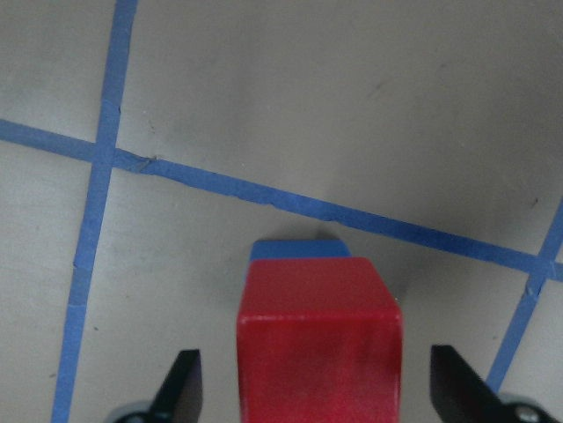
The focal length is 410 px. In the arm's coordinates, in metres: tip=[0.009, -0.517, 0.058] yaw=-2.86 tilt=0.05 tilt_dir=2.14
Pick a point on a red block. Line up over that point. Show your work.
Red block: pixel (319, 340)
Going straight down, the gripper lands at: (313, 359)
Offset right in the image ≈ -0.001 m
Offset up in the image ≈ 0.025 m
Image right, in the arm's axes = (cos(yaw), sin(yaw)) = (cos(-2.86), sin(-2.86)) = (-0.961, -0.278)
Image up, in the arm's axes = (-sin(yaw), cos(yaw)) = (0.278, -0.961)
Move = offset right × image right + offset up × image up = -0.001 × (-0.961, -0.278) + 0.025 × (0.278, -0.961) = (0.008, -0.024) m
Goal = tip + move = (0.009, -0.517) + (0.008, -0.024) = (0.017, -0.541) m
Distance to move = √(0.008² + (-0.024)²) = 0.025 m
Lined up before the move (within 0.02 m)? 0.025 ≥ 0.02, so no
